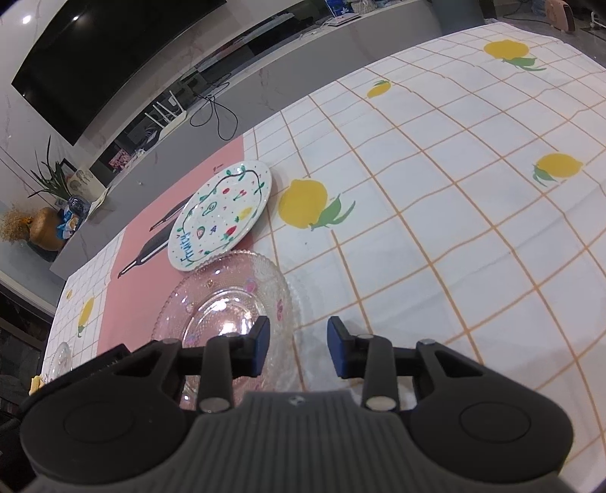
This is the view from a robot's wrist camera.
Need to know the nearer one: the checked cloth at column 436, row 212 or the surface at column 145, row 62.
The checked cloth at column 436, row 212.

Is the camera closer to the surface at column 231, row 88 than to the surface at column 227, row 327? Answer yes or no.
No.

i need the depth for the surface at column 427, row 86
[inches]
About 9.9 inches.

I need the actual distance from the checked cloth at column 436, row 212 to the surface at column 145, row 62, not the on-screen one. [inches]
About 59.9 inches.

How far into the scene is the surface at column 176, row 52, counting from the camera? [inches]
About 43.2 inches.

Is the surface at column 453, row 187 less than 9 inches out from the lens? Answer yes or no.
Yes.

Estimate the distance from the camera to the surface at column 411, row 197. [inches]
About 7.4 inches.

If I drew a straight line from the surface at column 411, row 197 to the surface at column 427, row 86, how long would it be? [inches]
About 6.7 inches.

